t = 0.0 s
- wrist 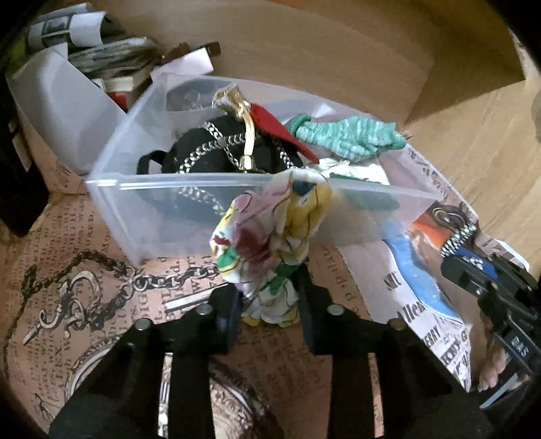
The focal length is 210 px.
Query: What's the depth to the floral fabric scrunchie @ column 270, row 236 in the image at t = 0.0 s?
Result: Approximately 82 mm.
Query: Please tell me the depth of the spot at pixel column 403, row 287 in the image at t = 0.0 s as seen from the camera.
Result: It's about 154 mm away.
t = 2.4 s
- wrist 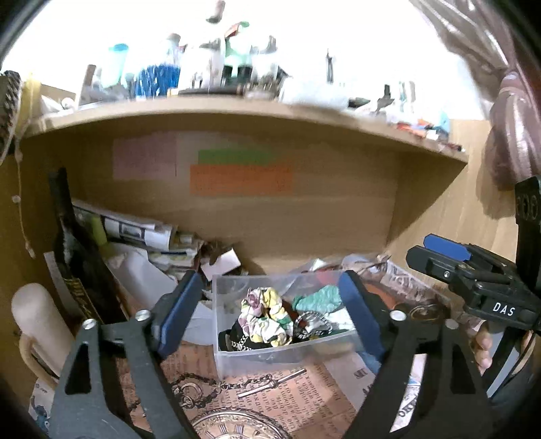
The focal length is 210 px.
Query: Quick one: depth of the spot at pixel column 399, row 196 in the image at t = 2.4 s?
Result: I'd estimate 485 mm.
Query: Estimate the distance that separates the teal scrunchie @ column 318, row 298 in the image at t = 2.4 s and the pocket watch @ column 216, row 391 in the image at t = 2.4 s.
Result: Straight line: 220 mm.
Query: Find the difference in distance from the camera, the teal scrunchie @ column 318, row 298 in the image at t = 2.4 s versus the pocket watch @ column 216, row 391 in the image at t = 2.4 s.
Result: About 128 mm further away.
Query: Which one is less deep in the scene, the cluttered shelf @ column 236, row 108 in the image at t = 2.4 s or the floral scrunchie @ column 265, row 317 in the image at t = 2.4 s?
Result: The cluttered shelf is the nearer one.
